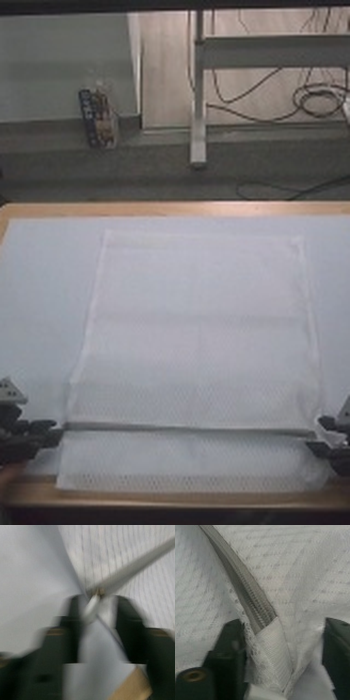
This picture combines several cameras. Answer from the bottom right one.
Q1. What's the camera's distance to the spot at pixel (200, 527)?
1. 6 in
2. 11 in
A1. 1

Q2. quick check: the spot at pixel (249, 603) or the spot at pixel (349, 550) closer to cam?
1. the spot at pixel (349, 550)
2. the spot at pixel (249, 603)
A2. 2

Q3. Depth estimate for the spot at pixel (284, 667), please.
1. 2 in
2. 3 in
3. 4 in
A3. 3

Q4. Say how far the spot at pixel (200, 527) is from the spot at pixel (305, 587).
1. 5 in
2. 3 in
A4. 2

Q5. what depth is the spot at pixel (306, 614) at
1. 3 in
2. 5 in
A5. 2

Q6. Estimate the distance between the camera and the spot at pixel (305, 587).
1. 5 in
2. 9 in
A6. 1

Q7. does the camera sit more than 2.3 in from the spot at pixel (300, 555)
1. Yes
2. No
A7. 1

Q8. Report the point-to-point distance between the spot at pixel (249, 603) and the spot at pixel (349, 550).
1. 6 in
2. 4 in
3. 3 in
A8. 3

